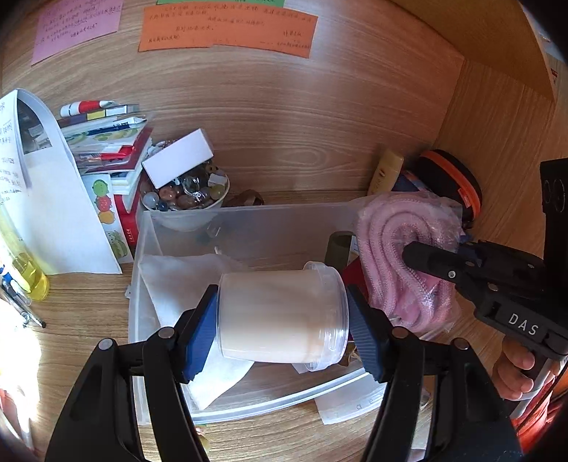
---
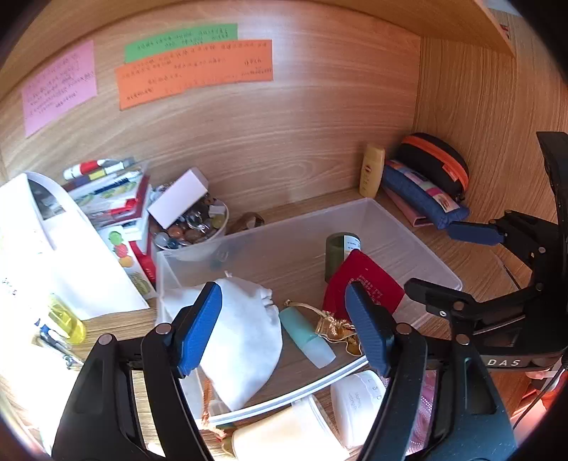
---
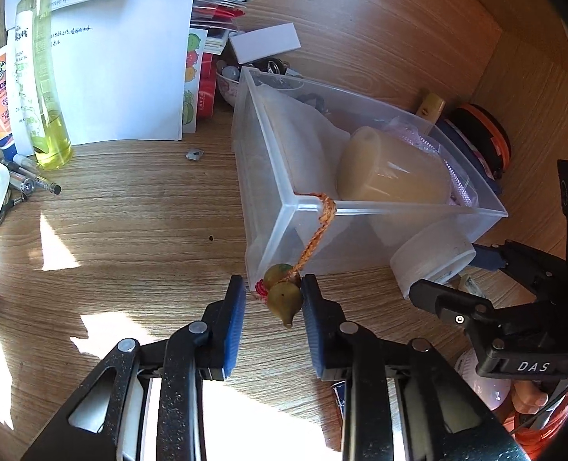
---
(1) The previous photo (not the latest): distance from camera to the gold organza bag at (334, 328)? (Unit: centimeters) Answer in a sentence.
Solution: Its depth is about 18.0 cm.
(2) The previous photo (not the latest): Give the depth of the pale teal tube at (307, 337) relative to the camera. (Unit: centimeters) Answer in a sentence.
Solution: It's roughly 18.2 cm from the lens.
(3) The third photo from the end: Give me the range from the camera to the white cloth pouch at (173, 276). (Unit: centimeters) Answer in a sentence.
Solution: The white cloth pouch at (173, 276) sits about 13.3 cm away.
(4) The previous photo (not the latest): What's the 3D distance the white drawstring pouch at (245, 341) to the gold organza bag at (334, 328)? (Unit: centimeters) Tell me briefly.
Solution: approx 8.1 cm
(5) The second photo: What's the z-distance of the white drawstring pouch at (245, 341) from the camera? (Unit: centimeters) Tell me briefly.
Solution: About 15.2 cm from the camera.
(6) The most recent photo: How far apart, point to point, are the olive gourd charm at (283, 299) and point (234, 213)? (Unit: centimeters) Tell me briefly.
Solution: Best guess: 8.9 cm.
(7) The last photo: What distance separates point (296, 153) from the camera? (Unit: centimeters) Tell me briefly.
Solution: Maybe 13.3 cm.
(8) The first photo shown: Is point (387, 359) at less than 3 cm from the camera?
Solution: No
